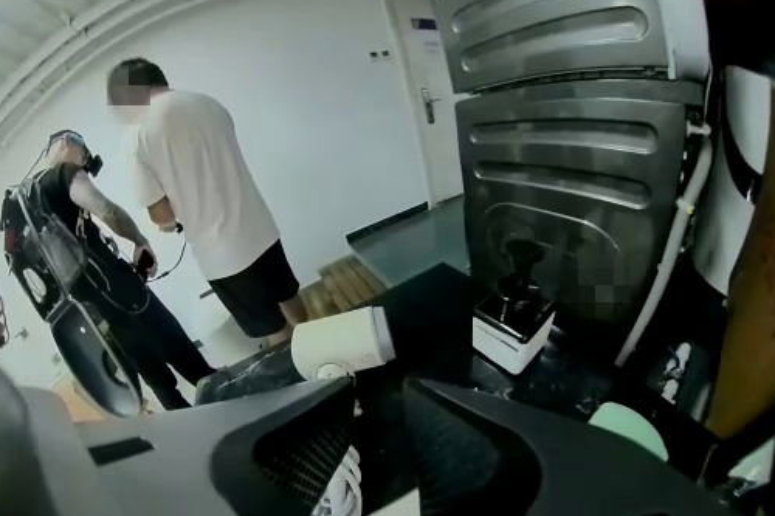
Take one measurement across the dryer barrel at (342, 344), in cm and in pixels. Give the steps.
Actual size ≈ 11.7 cm
Edges: (291, 358), (389, 332)
Size in pixels = √((389 - 291)² + (358 - 332)²) = 101 px
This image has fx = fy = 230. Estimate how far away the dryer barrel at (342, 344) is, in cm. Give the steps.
Depth = focal length · actual size / size in pixels = 230 · 11.7 / 101 = 26.6 cm
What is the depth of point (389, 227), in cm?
221.3
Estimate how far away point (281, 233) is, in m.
1.869
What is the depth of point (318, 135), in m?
1.677
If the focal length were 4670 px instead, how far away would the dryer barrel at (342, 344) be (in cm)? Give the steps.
Depth = focal length · actual size / size in pixels = 4670 · 11.7 / 101 = 541.0 cm
